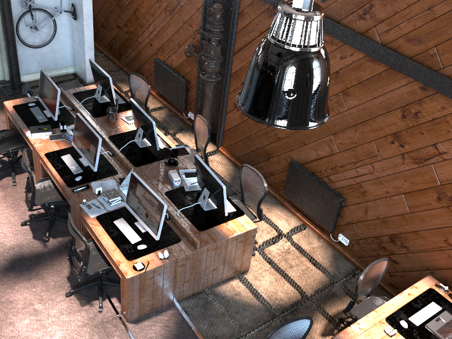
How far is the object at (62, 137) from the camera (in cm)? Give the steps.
Endpoints: (49, 136), (72, 138)
True size ≈ 32.3 cm
Size in pixels = √((72 - 49)² + (138 - 136)²) = 23 px
Focal length ≈ 540 px
Depth = focal length × true size / size in pixels = 540 × 32.3 / 23 = 758.3 cm
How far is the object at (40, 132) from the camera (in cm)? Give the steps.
Endpoints: (26, 133), (51, 131)
True size ≈ 35.6 cm
Size in pixels = √((51 - 26)² + (133 - 131)²) = 25 px
Depth = focal length × true size / size in pixels = 540 × 35.6 / 25 = 769.0 cm
